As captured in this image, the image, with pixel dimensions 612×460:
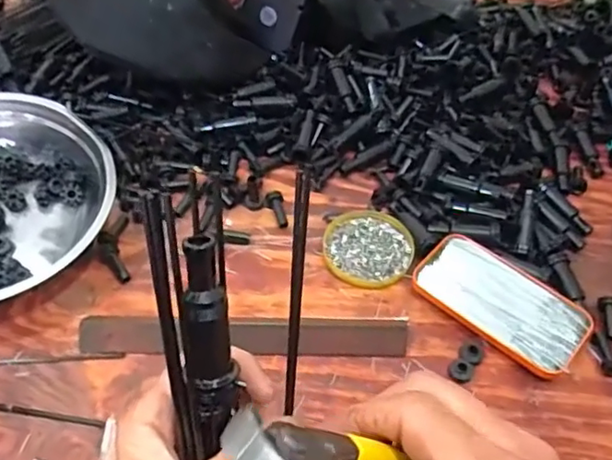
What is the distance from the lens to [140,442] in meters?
0.251

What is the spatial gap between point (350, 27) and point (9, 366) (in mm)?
495

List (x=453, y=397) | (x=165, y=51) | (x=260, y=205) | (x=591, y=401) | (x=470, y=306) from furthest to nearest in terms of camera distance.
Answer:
(x=165, y=51)
(x=260, y=205)
(x=470, y=306)
(x=591, y=401)
(x=453, y=397)

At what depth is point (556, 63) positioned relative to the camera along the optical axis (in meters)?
0.765

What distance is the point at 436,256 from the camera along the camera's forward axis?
21.34 inches

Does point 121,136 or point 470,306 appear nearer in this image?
point 470,306

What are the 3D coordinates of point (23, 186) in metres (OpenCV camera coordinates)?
(-0.274, -0.042, 0.570)

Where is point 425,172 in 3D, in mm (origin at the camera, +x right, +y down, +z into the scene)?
(121, -58, 593)

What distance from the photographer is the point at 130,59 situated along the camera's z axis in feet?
2.094

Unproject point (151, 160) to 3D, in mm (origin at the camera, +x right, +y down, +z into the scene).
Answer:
(-160, -72, 609)

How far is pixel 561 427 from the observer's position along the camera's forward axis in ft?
1.489

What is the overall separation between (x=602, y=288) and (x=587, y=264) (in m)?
0.029

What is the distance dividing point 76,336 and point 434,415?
35.9cm

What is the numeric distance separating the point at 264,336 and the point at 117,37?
359 mm

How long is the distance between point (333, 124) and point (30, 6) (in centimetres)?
46.8

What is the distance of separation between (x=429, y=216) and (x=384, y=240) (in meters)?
0.055

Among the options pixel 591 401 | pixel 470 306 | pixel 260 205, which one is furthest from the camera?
pixel 260 205

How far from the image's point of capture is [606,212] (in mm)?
606

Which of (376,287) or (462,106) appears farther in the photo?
(462,106)

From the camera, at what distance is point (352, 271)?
541 millimetres

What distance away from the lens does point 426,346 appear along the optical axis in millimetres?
499

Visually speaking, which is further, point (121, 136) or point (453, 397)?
point (121, 136)

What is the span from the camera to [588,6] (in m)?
0.826
